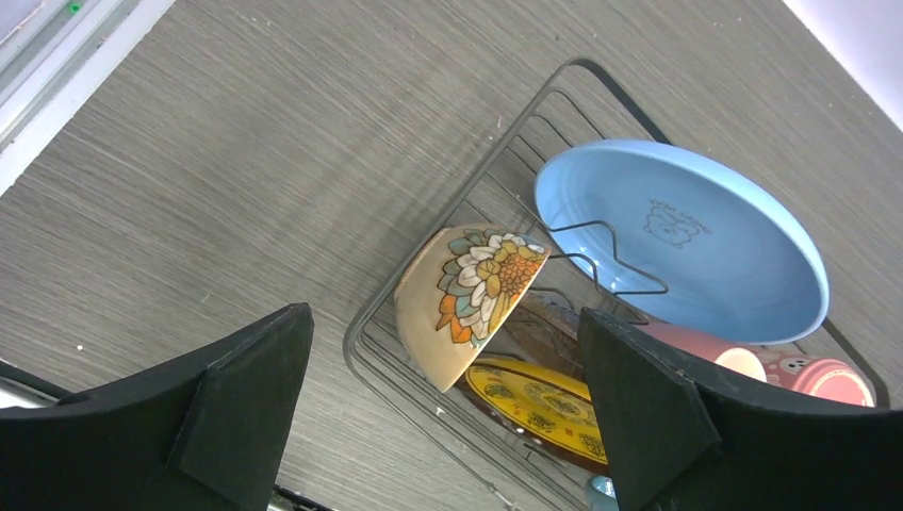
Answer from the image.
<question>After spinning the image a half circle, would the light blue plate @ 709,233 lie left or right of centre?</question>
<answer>Left</answer>
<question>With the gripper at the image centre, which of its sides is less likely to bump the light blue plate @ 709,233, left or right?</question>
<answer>Left</answer>
